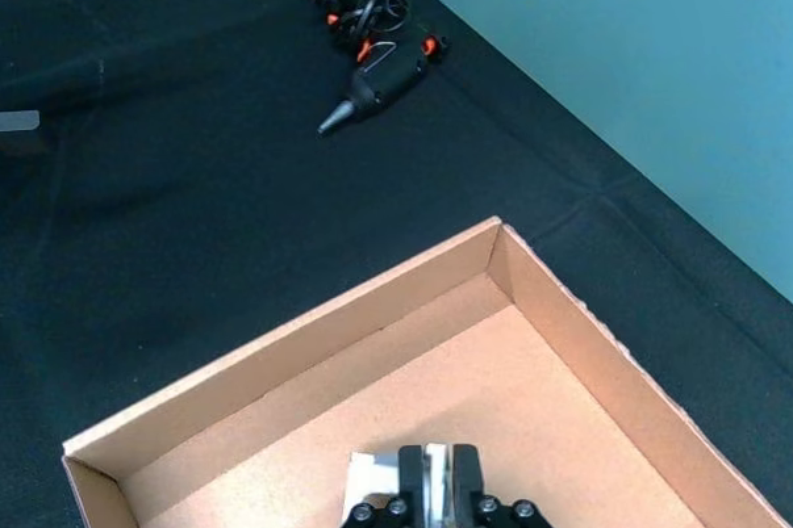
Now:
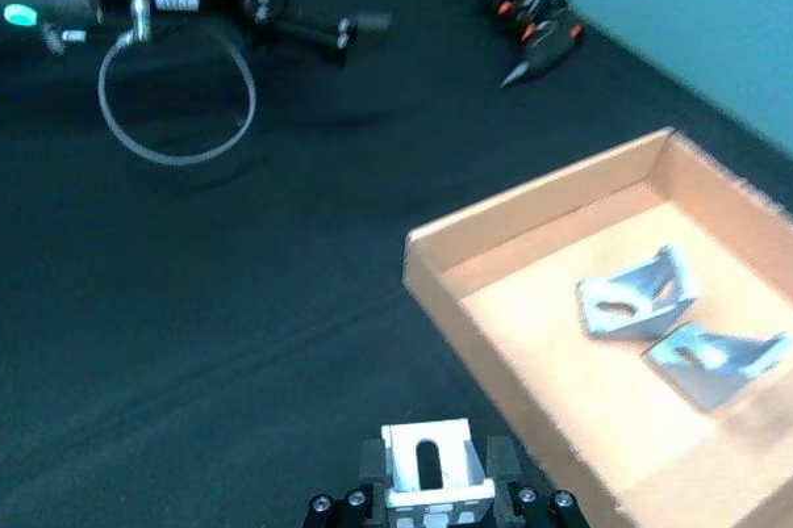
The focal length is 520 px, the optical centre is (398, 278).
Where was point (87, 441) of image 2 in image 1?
out of view
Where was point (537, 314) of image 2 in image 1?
[286, 518]
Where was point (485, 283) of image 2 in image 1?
[224, 468]
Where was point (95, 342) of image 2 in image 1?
out of view
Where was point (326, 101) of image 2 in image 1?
[80, 173]
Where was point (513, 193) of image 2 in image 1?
[243, 354]
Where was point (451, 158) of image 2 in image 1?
[229, 253]
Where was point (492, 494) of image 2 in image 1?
out of view
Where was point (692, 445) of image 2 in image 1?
out of view
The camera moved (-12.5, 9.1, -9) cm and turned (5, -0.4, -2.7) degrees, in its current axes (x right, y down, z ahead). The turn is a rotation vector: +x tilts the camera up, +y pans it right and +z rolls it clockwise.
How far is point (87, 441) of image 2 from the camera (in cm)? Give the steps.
Match in image 1: out of view, so can't triangulate
Estimated depth ≈ 23.0 cm
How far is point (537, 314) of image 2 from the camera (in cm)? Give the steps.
Match in image 1: (286, 518)
Lens distortion: small
Without the rotation = (286, 518) rotated by (-5, 0.4, 2.7) degrees = (272, 569)
Shift in x = 272 − 537 = -265 px
Pixels from centre = 272 − 398 = -126 px
Depth = (focal length × move right − pixels from centre × move ahead) / shift = (520 × (-12.5) − (-126) × (-9)) / (-265) = (-6500 − 1134) / (-265) = -7634 / (-265) = 28.8 cm
